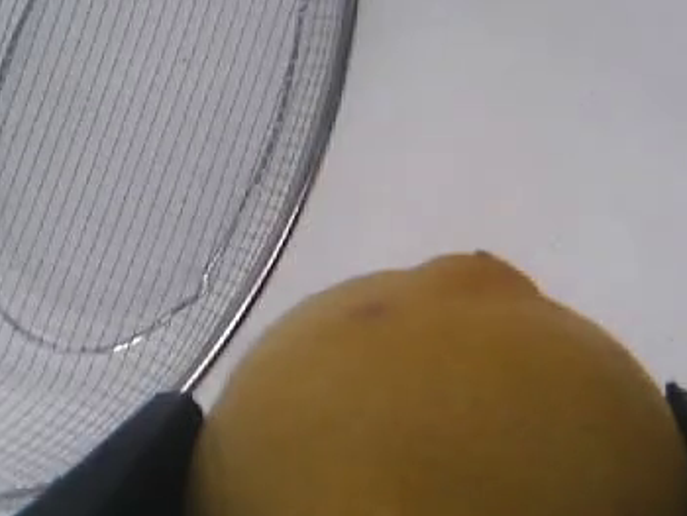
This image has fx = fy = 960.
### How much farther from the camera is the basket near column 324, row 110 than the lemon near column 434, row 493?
23.1 cm

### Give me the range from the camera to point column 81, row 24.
41.2 cm

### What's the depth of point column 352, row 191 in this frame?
37.0 cm

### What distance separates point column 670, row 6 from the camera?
33.2 cm

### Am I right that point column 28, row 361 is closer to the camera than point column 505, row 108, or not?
No

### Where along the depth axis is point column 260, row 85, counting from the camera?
38.6 cm

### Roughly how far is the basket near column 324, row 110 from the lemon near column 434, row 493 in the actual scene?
24.1 cm

